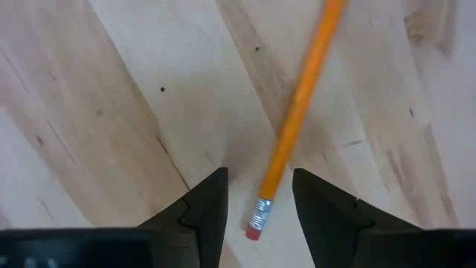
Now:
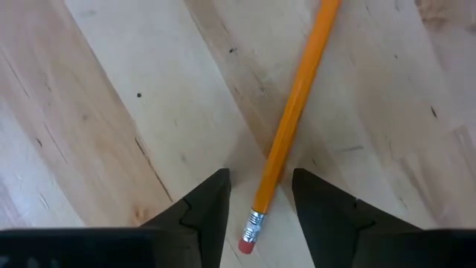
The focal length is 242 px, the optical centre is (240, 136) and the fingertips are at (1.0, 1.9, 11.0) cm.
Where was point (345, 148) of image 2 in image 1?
[346, 142]
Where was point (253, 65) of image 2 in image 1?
[275, 63]
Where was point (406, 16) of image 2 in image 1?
[396, 31]
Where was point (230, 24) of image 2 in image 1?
[257, 23]
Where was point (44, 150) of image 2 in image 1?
[46, 149]
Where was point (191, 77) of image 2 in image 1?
[218, 73]
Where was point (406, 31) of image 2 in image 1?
[396, 44]
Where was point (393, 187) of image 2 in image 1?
[381, 176]
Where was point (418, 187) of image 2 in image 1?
[398, 175]
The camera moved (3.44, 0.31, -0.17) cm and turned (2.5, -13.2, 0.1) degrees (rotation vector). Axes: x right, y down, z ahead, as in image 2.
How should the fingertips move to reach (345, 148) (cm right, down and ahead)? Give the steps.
In image 1: (346, 142)
Lens distortion: small
With the camera's turn undone = (346, 142) rotated by (-2.5, 13.2, -0.1) degrees = (422, 154)
Disparity in x = 422 - 345 = 77 px
Pixels from centre = 422 - 240 = 182 px
Depth = (focal length * move right - pixels from centre * move ahead) / disparity = (242 * 3.44 - 182 * (-0.17)) / 77 = (832.48 - (-30.94)) / 77 = 863.42 / 77 = 11.2 cm
Right of the camera = (x - centre x) * depth / focal length = (345 - 240) * 11.2 / 242 = 4.9 cm
Down from the camera = (y - centre y) * depth / focal length = (148 - 136) * 11.2 / 242 = 0.6 cm
Offset = (right, down, depth) - fingertips = (4.9, 0.6, 11.2) - (1.0, 1.9, 11.0) = (3.9, -1.3, 0.2) cm
Between the fingers? maybe
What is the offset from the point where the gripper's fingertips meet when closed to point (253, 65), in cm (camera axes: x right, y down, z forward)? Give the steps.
In image 1: (275, 63)
Lens distortion: small
With the camera's turn undone = (275, 63) rotated by (-2.5, 13.2, -0.1) degrees = (334, 70)
Disparity in x = 334 - 253 = 81 px
Pixels from centre = 334 - 240 = 94 px
Depth = (focal length * move right - pixels from centre * move ahead) / disparity = (242 * 3.44 - 94 * (-0.17)) / 81 = (832.48 - (-15.98)) / 81 = 848.46 / 81 = 10.5 cm
Right of the camera = (x - centre x) * depth / focal length = (253 - 240) * 10.5 / 242 = 0.6 cm
Down from the camera = (y - centre y) * depth / focal length = (65 - 136) * 10.5 / 242 = -3.1 cm
Offset = (right, down, depth) - fingertips = (0.6, -3.1, 10.5) - (1.0, 1.9, 11.0) = (-0.4, -5.0, -0.5) cm
Between the fingers? no
